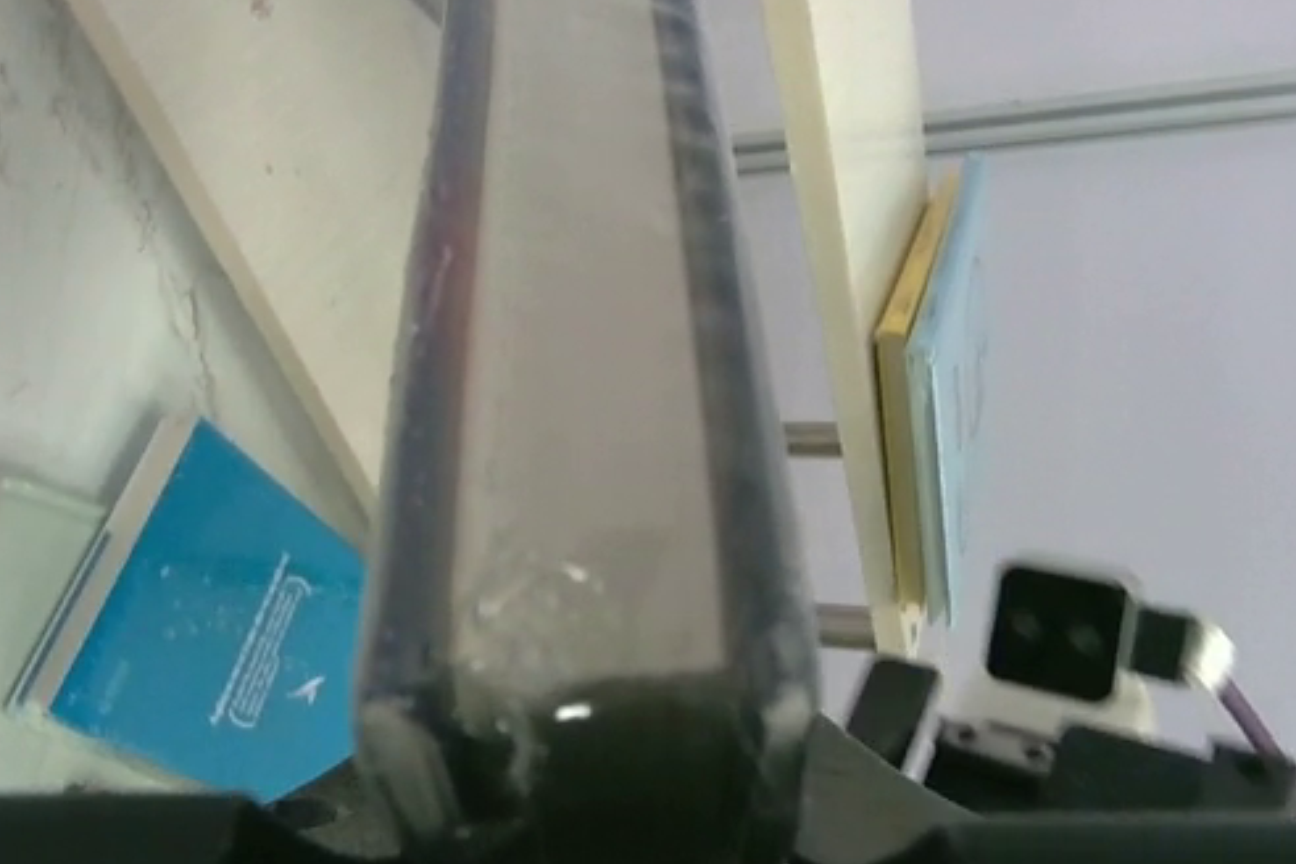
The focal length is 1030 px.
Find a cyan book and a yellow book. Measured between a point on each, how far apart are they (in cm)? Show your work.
Cyan book: at (198, 641), depth ≈ 49.0 cm
Yellow book: at (936, 219), depth ≈ 52.2 cm
Offset in the image plane ≈ 41.7 cm
Depth offset = 52.2 − 49.0 = 3.2 cm
Distance = √(offset in the image plane² + depth offset²) = √(41.7² + 3.2²) = 41.8 cm
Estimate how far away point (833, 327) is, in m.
0.41
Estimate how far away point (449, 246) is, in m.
0.07
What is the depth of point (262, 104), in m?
0.50
